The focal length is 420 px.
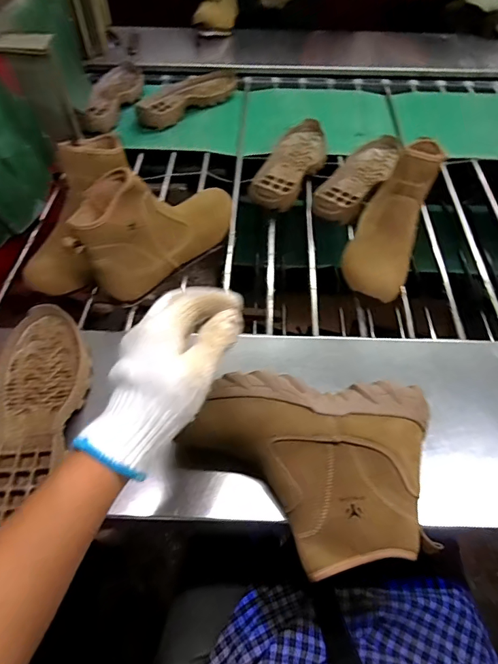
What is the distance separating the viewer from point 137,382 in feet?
1.02

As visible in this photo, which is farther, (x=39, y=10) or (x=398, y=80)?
(x=398, y=80)

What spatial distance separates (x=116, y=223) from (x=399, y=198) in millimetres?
407

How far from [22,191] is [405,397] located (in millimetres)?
653

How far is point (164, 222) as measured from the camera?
61.2 cm

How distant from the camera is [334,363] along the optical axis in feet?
1.79

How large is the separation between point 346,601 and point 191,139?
88.1 centimetres

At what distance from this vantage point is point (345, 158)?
0.87 meters

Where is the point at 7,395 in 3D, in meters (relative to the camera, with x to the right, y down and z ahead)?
(-0.291, 0.077, 0.502)

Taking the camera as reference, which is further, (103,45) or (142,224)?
(103,45)

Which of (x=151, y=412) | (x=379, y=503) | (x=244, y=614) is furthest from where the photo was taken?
(x=244, y=614)

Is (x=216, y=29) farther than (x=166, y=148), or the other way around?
(x=216, y=29)

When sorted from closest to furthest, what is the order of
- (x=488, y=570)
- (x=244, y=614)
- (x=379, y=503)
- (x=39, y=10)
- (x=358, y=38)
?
1. (x=379, y=503)
2. (x=244, y=614)
3. (x=39, y=10)
4. (x=488, y=570)
5. (x=358, y=38)

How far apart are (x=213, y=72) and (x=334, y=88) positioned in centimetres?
30.5

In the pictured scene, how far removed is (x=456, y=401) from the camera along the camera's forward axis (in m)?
0.52

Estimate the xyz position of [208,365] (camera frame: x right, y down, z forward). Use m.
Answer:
(-0.032, 0.026, 0.325)

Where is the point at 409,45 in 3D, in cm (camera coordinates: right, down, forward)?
(46.9, -83.8, 121.9)

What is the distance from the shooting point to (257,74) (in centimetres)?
105.1

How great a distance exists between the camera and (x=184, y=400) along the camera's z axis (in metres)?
0.32

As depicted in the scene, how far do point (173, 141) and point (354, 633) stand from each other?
0.91 meters

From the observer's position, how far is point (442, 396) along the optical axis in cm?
52.9

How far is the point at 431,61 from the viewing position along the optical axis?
47.05 inches

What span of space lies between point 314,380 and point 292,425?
0.486 ft
